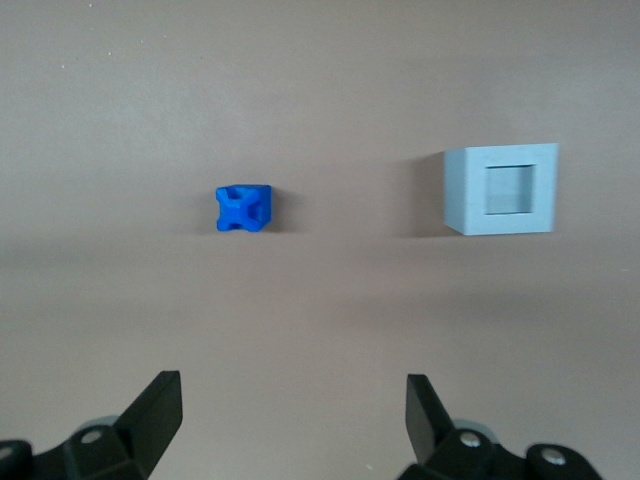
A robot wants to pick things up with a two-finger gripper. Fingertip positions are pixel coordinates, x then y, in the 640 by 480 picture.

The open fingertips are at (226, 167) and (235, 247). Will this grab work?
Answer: Yes

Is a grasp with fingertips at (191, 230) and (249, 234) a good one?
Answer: No

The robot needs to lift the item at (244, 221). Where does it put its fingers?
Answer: [[212, 207], [271, 209]]

